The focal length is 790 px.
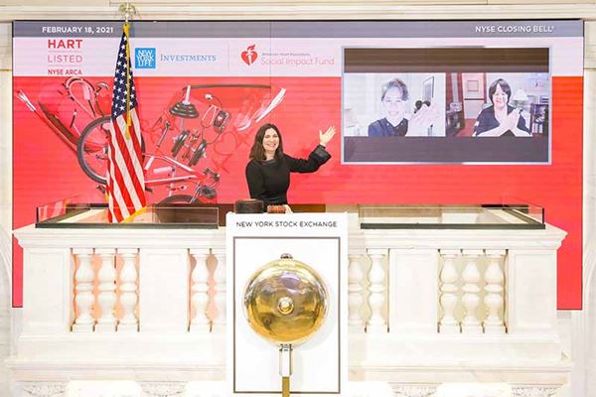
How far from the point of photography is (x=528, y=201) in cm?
723

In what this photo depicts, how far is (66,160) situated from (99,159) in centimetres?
32

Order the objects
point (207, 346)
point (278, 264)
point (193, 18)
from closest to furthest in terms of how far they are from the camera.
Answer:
point (278, 264) < point (207, 346) < point (193, 18)

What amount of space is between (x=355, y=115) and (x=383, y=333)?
3207mm

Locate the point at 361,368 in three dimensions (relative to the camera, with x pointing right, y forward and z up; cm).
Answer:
(35, 441, -95)

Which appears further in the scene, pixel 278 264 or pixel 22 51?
pixel 22 51

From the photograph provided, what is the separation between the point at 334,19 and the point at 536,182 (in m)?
2.38

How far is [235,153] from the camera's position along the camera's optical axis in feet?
24.2

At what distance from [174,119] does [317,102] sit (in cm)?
134

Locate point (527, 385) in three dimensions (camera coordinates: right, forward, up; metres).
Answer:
(1.30, 4.47, -1.06)

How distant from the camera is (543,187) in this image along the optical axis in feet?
23.9

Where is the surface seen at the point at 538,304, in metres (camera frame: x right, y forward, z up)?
(1.36, 4.49, -0.60)

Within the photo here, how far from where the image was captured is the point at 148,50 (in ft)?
23.9

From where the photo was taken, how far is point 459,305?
477cm

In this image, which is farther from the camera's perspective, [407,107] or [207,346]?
[407,107]

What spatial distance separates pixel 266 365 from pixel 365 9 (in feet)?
14.4

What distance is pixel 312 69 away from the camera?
729cm

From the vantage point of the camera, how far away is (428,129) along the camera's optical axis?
731 centimetres

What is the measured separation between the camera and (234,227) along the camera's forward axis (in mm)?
3633

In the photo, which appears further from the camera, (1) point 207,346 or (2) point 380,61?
(2) point 380,61

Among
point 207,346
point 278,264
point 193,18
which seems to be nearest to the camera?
point 278,264

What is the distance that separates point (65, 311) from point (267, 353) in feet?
4.98

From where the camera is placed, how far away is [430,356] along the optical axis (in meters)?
4.50
